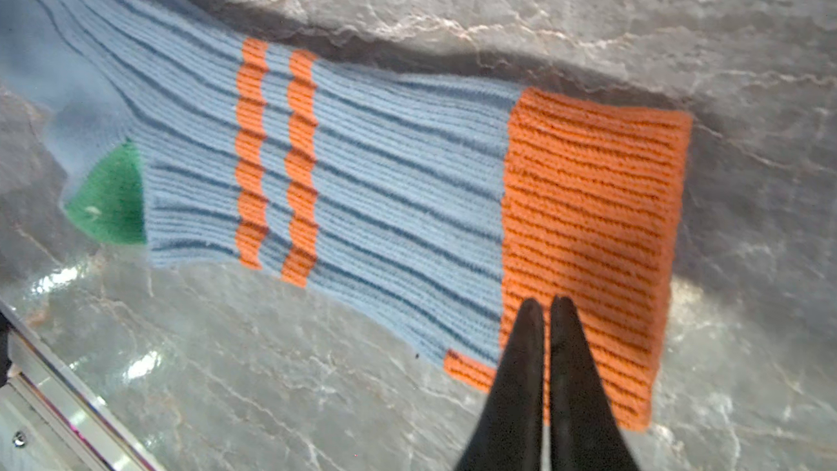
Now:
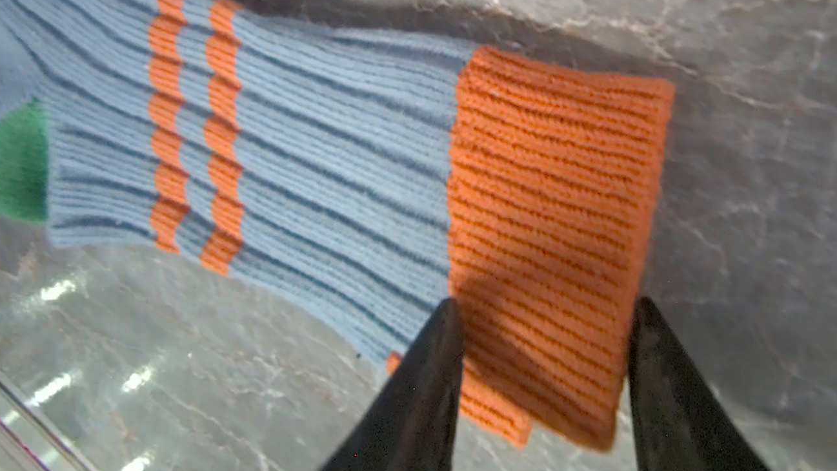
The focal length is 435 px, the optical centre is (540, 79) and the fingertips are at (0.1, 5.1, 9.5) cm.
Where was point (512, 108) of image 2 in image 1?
[556, 140]
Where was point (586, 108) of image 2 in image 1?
[618, 138]
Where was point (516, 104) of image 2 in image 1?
[559, 137]
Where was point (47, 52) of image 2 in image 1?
[142, 98]
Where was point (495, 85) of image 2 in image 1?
[541, 121]
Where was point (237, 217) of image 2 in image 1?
[312, 236]
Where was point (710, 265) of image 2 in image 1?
[728, 295]
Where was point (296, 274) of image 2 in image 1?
[365, 285]
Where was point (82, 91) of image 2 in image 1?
[173, 131]
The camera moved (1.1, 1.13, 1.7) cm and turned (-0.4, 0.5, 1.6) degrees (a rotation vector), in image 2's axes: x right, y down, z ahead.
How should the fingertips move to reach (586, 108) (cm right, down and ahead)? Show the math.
Same point in image 1: (618, 138)
Lens distortion: small, but non-square pixels can throw off triangulation
Depth by eye ~ 8.3 cm
Right of the camera = (x - centre x) * depth / focal length = (586 - 540) * 8.3 / 435 = 0.9 cm
Down from the camera = (y - centre y) * depth / focal length = (108 - 79) * 8.3 / 435 = 0.6 cm
Offset = (right, down, depth) - fingertips = (0.9, 0.6, 8.3) - (0.1, 5.1, 9.5) = (0.8, -4.5, -1.2) cm
Between the fingers? no
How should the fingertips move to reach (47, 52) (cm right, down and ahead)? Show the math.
Same point in image 1: (142, 98)
Lens distortion: small
Corrected for the turn = (142, 98) rotated by (0.4, -0.5, -1.6) degrees = (136, 106)
Parallax in x = 136 - 47 = 89 px
Pixels from centre = 136 - 540 = -404 px
Depth = (focal length * move right - pixels from centre * move ahead) / parallax = (435 * 1.1 - (-404) * 1.7) / 89 = (478.5 - (-686.8)) / 89 = 1165.3 / 89 = 13.1 cm
Right of the camera = (x - centre x) * depth / focal length = (47 - 540) * 13.1 / 435 = -14.8 cm
Down from the camera = (y - centre y) * depth / focal length = (52 - 79) * 13.1 / 435 = -0.8 cm
Offset = (right, down, depth) - fingertips = (-14.8, -0.8, 13.1) - (0.1, 5.1, 9.5) = (-14.9, -5.9, 3.6) cm
Between the fingers? no
